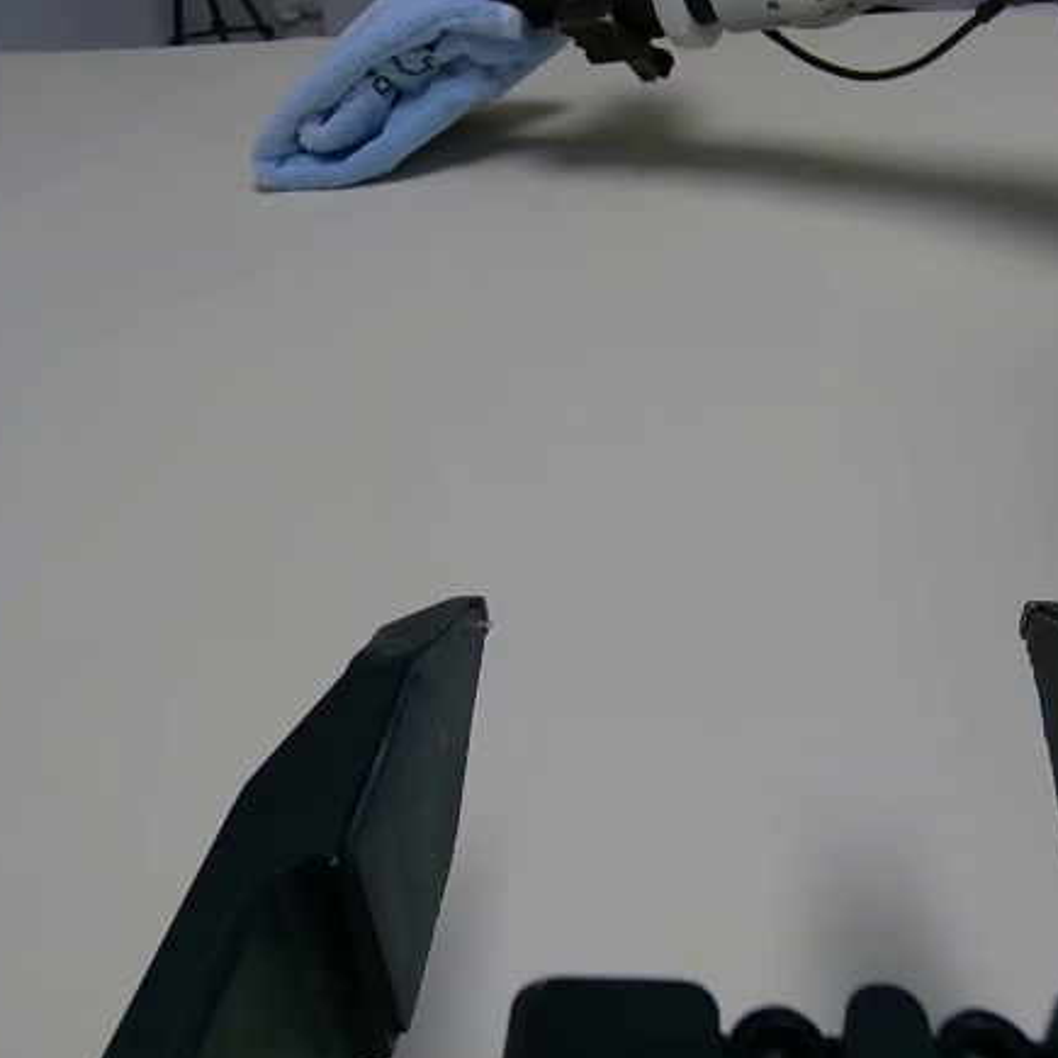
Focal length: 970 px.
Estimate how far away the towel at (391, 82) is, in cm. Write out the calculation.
True size ≈ 14.9 cm
Opposite edges: (264, 186), (493, 1)
Apparent size = √((493 - 264)² + (186 - 1)²) = 294 px
Depth = focal length · true size / apparent size = 970 · 14.9 / 294 = 49.2 cm
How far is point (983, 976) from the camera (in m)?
0.179
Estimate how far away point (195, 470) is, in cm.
30.7
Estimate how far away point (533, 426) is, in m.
0.317
